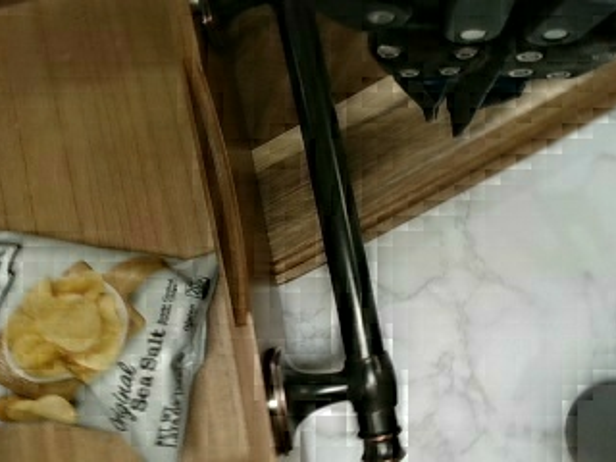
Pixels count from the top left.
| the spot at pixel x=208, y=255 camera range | 367 mm |
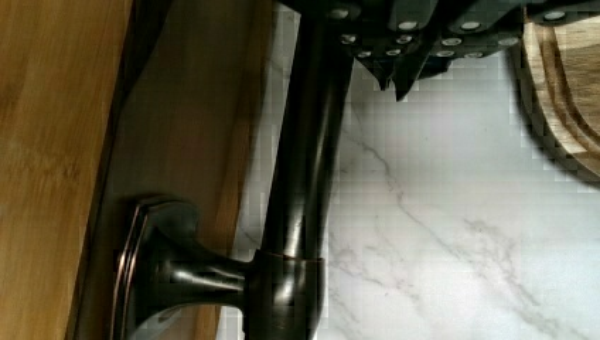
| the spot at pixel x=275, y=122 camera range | 240 mm |
